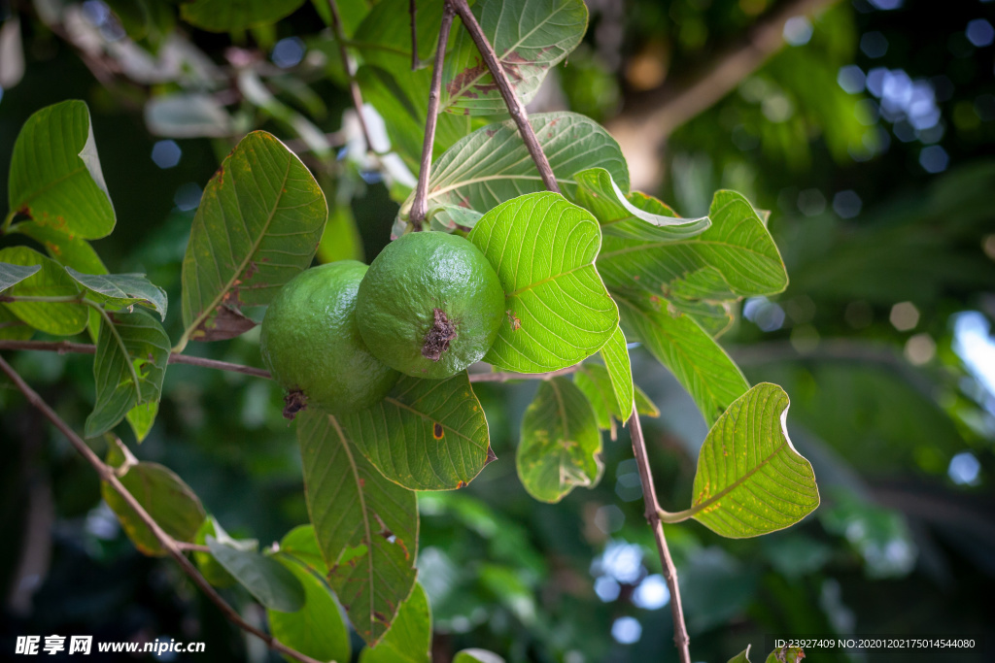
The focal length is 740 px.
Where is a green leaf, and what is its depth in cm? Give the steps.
Location: (357, 526)
Opposite edges: (319, 413), (386, 631)
Span in pixels = √((386 − 319)² + (631 − 413)²) = 228 px
Physical span ≈ 11.0 cm
Depth = focal length × physical span ÷ span in pixels = 740 × 11.0 ÷ 228 = 35.7 cm
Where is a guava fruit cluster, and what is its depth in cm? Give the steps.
Location: (381, 323)
Opposite edges: (265, 365), (497, 280)
Span in pixels = √((497 − 265)² + (365 − 280)²) = 247 px
Physical span ≈ 8.6 cm
Depth = focal length × physical span ÷ span in pixels = 740 × 8.6 ÷ 247 = 25.8 cm
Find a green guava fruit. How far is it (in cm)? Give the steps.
Location: (324, 342)
Opposite edges: (307, 271), (337, 412)
Span in pixels = √((337 − 307)² + (412 − 271)²) = 144 px
Physical span ≈ 5.4 cm
Depth = focal length × physical span ÷ span in pixels = 740 × 5.4 ÷ 144 = 27.8 cm
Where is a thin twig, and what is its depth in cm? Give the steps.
Location: (521, 375)
Opposite edges: (469, 379), (576, 371)
Span in pixels = √((576 − 469)² + (379 − 371)²) = 107 px
Physical span ≈ 5.2 cm
Depth = focal length × physical span ÷ span in pixels = 740 × 5.2 ÷ 107 = 36.0 cm
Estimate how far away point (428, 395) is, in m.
0.29
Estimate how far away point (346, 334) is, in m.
0.27
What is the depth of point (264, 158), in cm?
30.7
